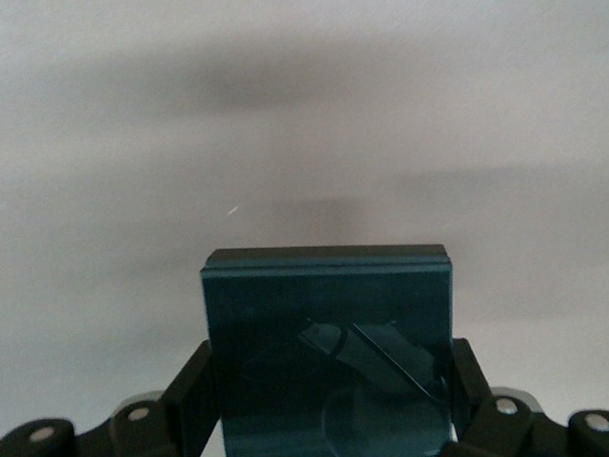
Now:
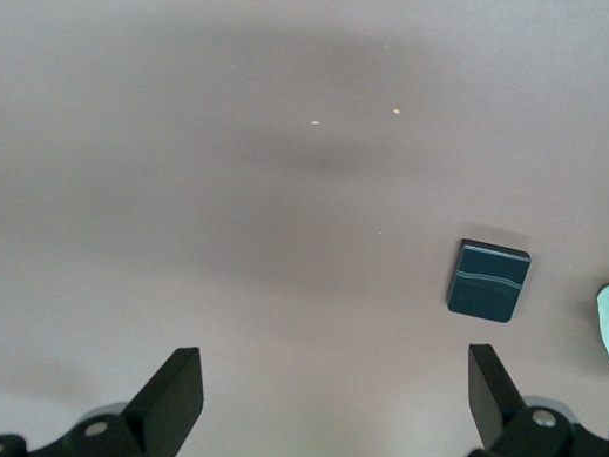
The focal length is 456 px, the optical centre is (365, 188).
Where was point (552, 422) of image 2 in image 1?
on the gripper
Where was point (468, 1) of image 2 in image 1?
out of view
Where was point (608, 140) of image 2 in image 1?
out of view
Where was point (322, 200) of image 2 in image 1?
[57, 176]
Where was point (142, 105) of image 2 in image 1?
out of view
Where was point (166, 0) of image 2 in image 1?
out of view
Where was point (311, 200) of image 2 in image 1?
[35, 183]
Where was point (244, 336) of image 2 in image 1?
out of view
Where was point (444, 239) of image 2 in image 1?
[360, 184]
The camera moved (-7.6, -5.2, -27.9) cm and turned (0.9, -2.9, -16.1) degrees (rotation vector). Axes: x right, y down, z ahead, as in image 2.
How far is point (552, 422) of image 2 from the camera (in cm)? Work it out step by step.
Match in image 1: it moves with the camera, so can't triangulate
Depth ≈ 10.1 cm
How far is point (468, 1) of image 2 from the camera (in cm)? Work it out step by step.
Match in image 1: out of view, so can't triangulate
Depth ≈ 40.6 cm
